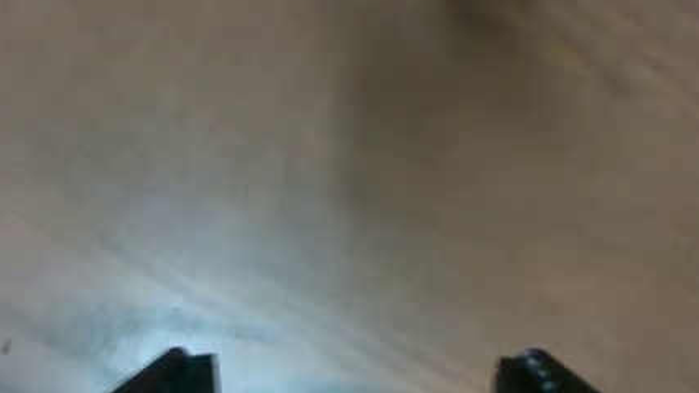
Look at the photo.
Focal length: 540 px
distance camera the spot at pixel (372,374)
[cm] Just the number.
26.1
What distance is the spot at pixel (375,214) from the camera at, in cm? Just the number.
26.0
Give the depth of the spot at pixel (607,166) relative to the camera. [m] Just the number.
0.269
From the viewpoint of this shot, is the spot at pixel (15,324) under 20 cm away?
No
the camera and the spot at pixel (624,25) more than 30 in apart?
No
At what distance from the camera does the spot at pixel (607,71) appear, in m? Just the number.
0.268
